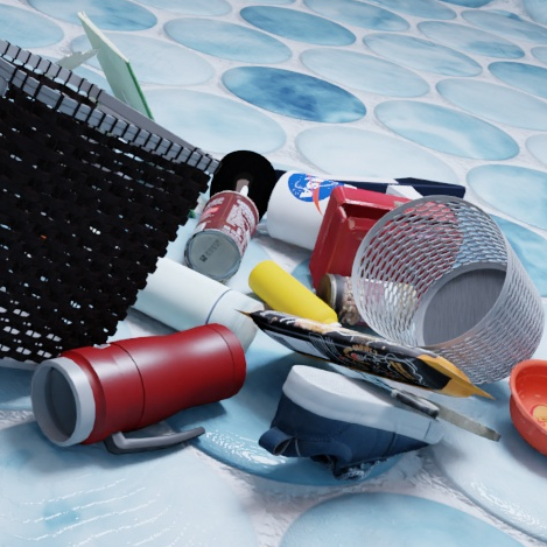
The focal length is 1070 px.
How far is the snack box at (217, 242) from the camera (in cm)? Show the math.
Opposite edges: (241, 192), (203, 275)
Actual size across the view ≈ 11.1 cm
Size in pixels = √((241 - 203)² + (275 - 192)²) = 91 px
Distance = focal length × actual size / size in pixels = 1070 × 11.1 / 91 = 130.5 cm
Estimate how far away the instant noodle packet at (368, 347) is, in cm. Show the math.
Opposite edges: (253, 321), (486, 392)
Actual size across the view ≈ 23.9 cm
Size in pixels = √((486 - 253)² + (392 - 321)²) = 244 px
Distance = focal length × actual size / size in pixels = 1070 × 23.9 / 244 = 104.8 cm
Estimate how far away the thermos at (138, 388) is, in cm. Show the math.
Opposite edges: (32, 411), (245, 373)
Actual size across the view ≈ 19.9 cm
Size in pixels = √((245 - 32)² + (411 - 373)²) = 216 px
Distance = focal length × actual size / size in pixels = 1070 × 19.9 / 216 = 98.6 cm
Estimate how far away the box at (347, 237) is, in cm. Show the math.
Opposite edges: (319, 296), (459, 185)
Actual size across the view ≈ 21.5 cm
Size in pixels = √((459 - 319)² + (296 - 185)²) = 179 px
Distance = focal length × actual size / size in pixels = 1070 × 21.5 / 179 = 128.5 cm
